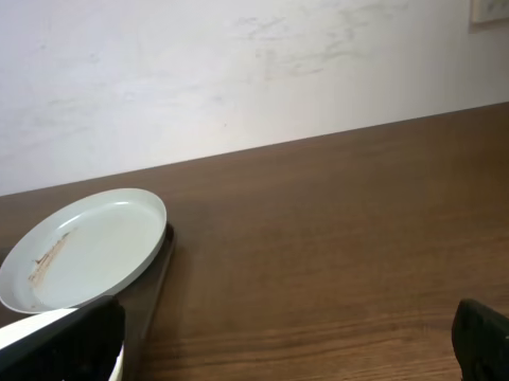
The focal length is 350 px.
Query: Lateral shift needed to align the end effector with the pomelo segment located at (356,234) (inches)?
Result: I'd need a view that shows the pomelo segment, and this one doesn't.
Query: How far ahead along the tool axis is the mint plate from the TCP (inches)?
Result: 11.0 inches
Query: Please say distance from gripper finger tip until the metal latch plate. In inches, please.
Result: This photo doesn't show any metal latch plate.
